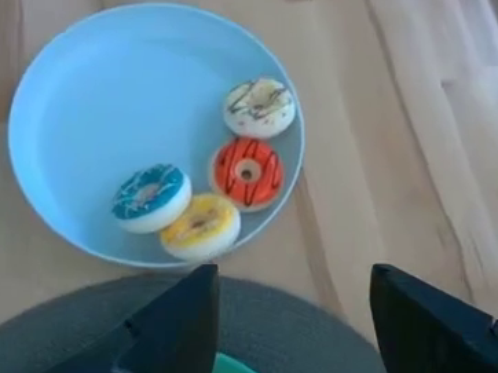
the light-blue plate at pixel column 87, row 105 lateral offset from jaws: Left 13.0 cm
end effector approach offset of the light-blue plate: 21.2 cm
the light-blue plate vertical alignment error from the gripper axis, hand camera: Up 1.8 cm
